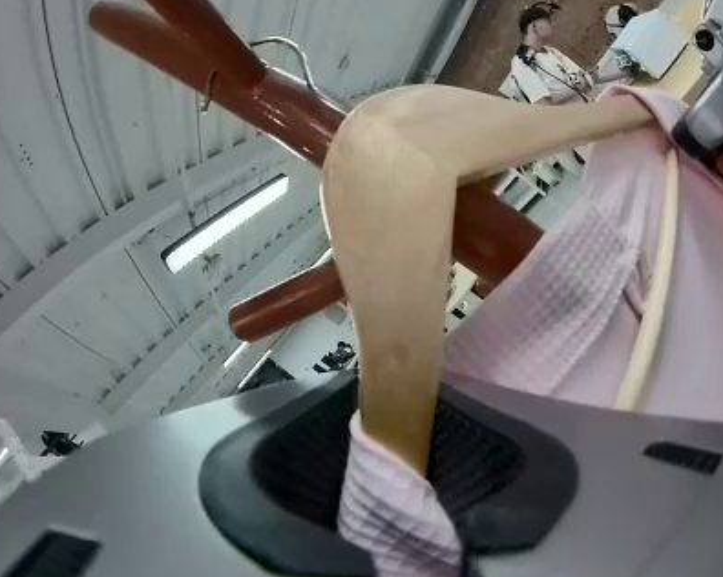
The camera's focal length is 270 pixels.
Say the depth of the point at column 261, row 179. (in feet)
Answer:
8.0 ft
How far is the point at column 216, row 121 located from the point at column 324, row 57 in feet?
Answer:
3.9 ft
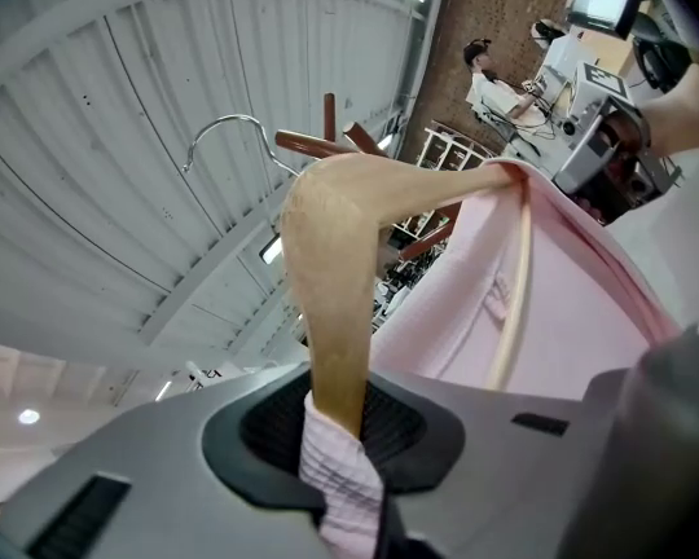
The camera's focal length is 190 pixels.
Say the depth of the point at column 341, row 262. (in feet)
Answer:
0.3 ft
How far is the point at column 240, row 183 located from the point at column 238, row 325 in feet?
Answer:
7.5 ft
